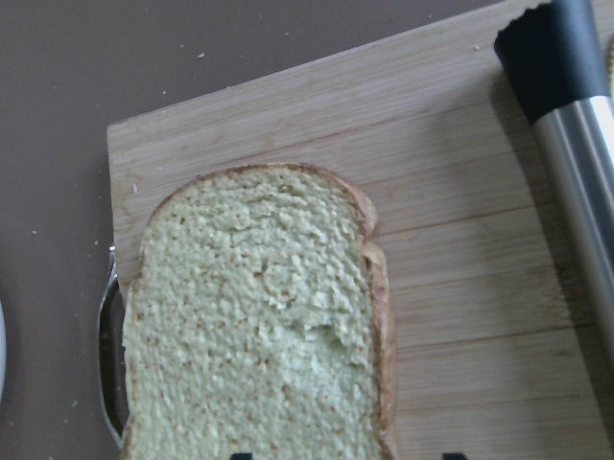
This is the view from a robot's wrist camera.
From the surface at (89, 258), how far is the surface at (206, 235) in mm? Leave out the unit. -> 101
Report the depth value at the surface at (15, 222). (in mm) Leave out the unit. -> 262
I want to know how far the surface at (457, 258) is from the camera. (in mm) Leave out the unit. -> 166
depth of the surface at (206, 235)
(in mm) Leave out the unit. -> 179
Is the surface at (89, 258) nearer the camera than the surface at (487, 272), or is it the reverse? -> surface at (487, 272)
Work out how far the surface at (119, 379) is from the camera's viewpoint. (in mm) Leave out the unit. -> 218
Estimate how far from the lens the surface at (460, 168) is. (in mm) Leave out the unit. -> 170
